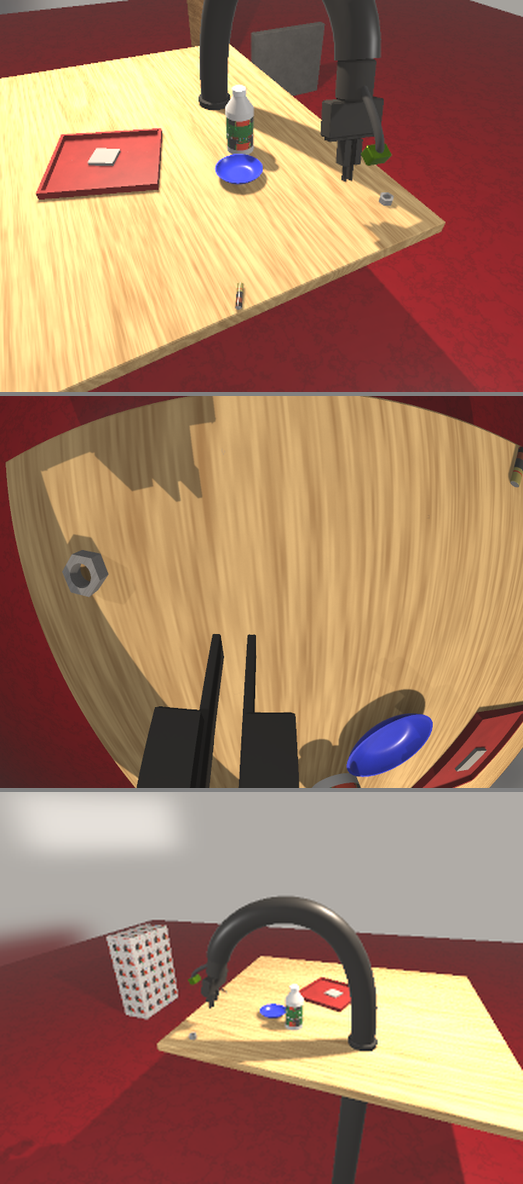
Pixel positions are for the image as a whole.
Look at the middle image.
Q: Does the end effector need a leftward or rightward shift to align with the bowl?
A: right
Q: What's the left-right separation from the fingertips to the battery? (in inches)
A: right: 9.6 inches
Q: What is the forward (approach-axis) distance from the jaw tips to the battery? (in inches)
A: about 4.8 inches
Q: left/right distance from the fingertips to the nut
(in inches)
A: left: 4.4 inches
